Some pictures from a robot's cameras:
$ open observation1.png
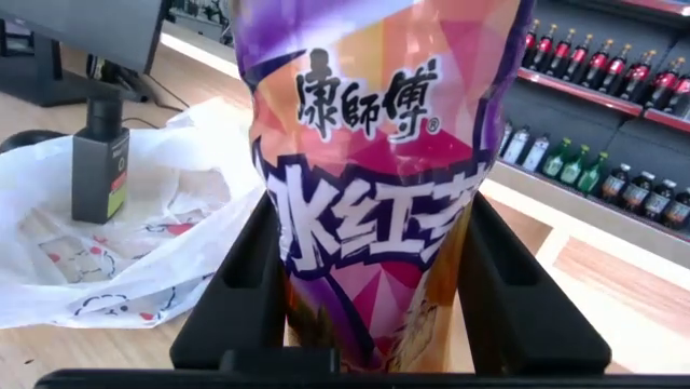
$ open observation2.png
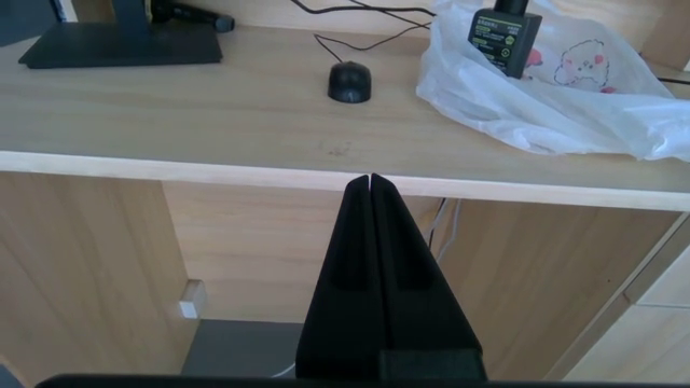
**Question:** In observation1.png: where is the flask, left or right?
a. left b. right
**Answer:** a. left

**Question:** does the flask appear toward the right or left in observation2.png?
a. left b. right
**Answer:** b. right

